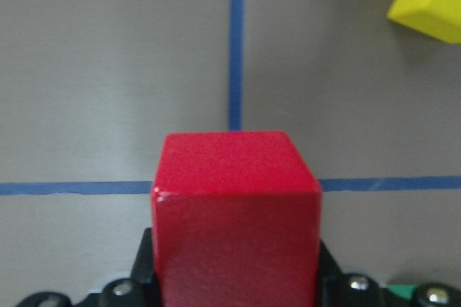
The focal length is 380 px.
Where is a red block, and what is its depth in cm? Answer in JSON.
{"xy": [237, 195], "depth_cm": 11.6}
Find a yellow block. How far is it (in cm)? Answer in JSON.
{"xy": [426, 4], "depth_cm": 22.0}
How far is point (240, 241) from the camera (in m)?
0.12
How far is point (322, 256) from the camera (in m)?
0.13
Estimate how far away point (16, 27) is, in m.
0.29
